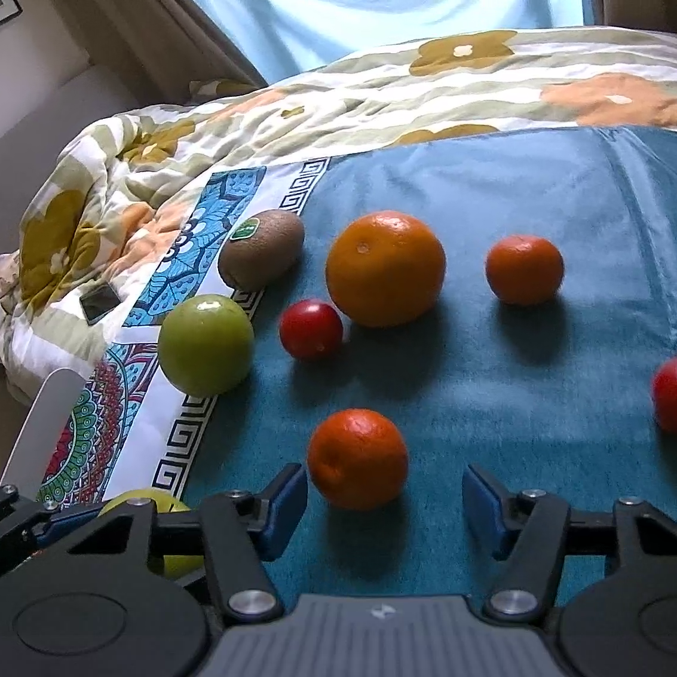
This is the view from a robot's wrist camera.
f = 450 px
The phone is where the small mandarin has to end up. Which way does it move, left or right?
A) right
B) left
B
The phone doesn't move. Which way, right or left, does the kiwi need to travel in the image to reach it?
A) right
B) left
B
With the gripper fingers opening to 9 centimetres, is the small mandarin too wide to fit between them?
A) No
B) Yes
A
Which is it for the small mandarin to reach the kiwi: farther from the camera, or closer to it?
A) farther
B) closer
A
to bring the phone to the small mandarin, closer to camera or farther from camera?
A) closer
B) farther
A
